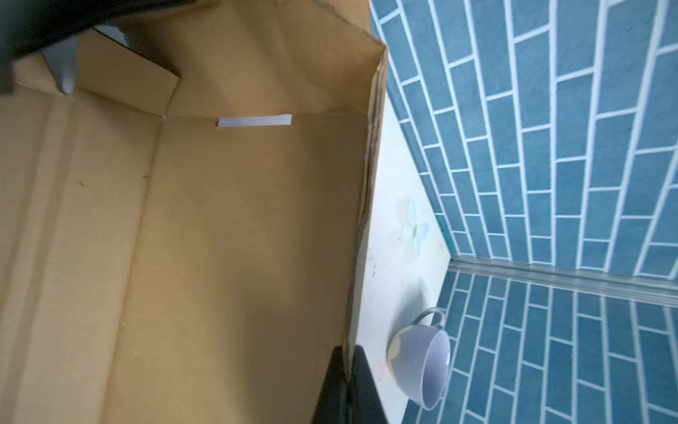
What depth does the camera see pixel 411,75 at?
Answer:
16.0 inches
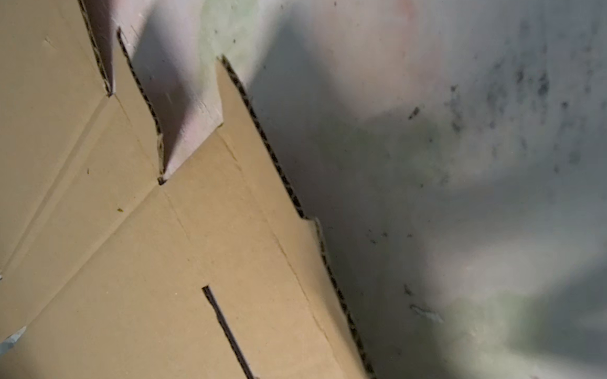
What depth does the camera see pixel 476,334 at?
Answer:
4.2 inches
